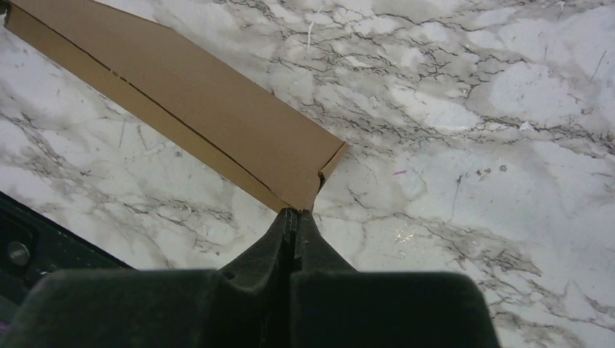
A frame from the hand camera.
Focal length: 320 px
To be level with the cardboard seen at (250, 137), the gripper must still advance 0.035 meters.
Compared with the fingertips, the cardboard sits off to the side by 0.024 meters to the left.
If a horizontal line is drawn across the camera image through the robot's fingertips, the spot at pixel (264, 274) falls below it.
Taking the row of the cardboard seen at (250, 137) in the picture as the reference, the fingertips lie below it.
